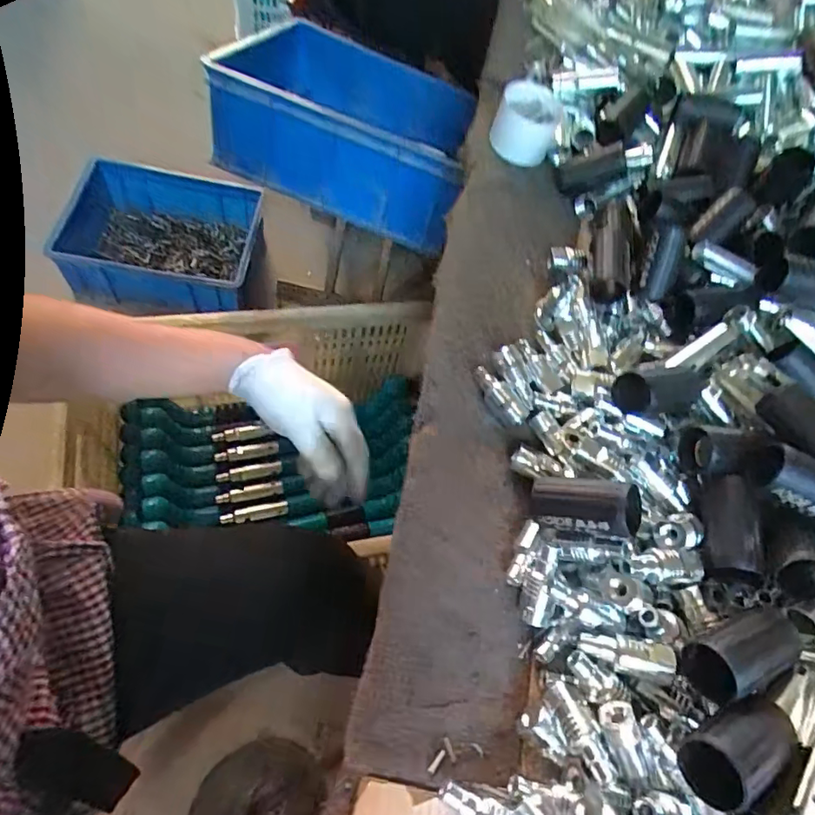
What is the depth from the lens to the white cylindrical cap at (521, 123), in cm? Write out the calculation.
Opposite edges: (540, 83), (511, 164)
Physical size across the view ≈ 9.0 cm
Size in pixels = sqrt((540 - 511)^2 + (164 - 83)^2) = 86 px
Focal length ≈ 540 px
Depth = focal length * physical size / size in pixels = 540 * 9.0 / 86 = 56.5 cm
